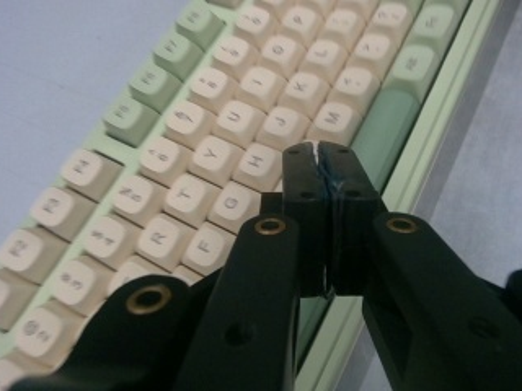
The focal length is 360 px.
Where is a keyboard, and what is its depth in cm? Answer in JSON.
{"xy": [198, 163], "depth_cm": 14.0}
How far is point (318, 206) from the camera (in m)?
0.084
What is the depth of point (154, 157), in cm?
14.2
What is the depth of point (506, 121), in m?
0.156
